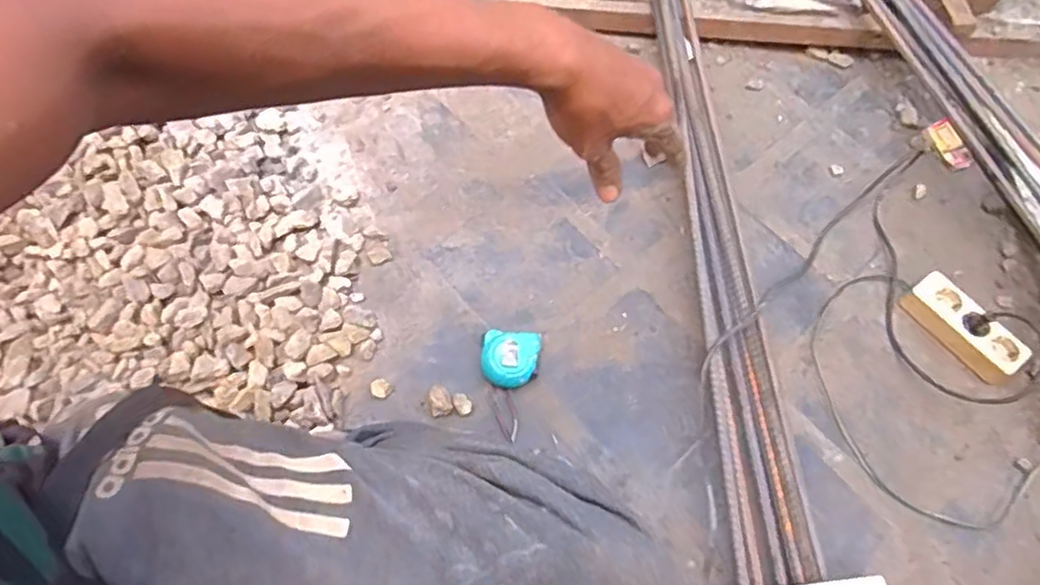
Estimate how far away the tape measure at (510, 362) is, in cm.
79.4
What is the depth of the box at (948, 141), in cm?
103.4
